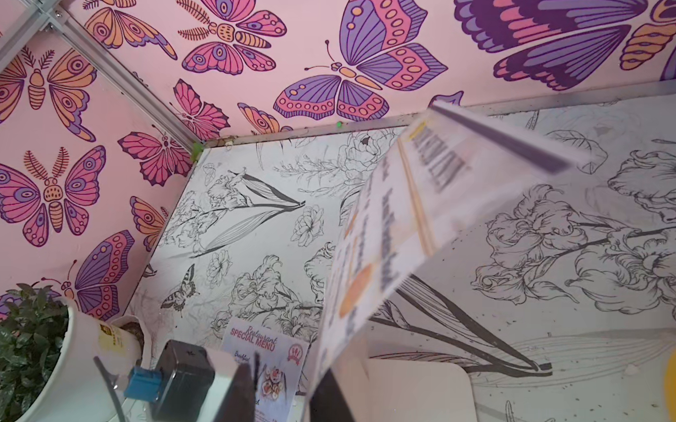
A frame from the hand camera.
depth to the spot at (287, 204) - 56.5cm
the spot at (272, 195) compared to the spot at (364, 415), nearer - the spot at (364, 415)
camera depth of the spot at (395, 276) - 7.1cm
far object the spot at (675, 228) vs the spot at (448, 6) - the spot at (448, 6)
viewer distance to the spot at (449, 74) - 48.9cm
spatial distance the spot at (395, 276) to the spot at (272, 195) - 53.7cm
